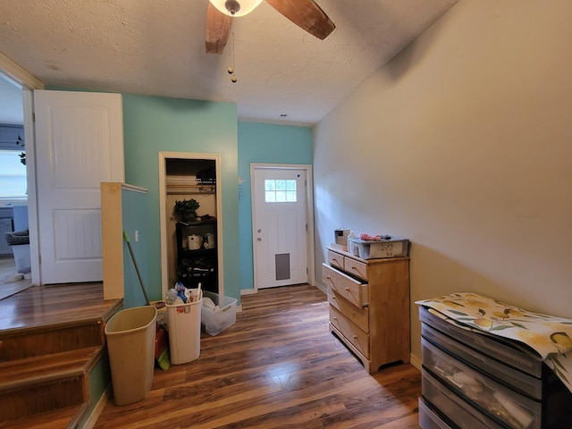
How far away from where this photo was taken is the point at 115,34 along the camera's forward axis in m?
1.70

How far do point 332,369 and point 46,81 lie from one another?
3.93 meters

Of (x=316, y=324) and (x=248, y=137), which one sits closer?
(x=316, y=324)

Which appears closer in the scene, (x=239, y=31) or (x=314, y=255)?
(x=239, y=31)

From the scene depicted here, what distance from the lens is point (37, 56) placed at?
1.93 metres

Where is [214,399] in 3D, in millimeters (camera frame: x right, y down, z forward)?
(-509, 1329, 1617)

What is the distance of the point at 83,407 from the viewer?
51.5 inches

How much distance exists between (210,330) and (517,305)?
252cm

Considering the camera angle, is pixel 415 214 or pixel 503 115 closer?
pixel 503 115

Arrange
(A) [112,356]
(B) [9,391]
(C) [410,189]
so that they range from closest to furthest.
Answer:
1. (B) [9,391]
2. (A) [112,356]
3. (C) [410,189]

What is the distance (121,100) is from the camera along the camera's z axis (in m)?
2.36

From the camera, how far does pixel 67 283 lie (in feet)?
7.53

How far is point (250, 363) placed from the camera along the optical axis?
6.56 ft

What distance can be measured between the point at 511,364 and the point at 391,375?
1.08m

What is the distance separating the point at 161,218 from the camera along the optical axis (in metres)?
2.73

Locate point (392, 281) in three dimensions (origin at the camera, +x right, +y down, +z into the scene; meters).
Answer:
(0.89, 0.56, 1.89)

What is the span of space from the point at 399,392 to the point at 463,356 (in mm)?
740

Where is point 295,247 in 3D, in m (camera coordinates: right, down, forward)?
(0.16, 0.56, 3.86)

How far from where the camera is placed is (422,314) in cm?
142

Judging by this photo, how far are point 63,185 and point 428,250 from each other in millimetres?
3452

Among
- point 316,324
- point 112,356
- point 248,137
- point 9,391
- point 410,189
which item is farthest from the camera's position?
point 248,137

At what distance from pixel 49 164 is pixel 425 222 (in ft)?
11.6

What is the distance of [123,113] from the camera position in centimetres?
258
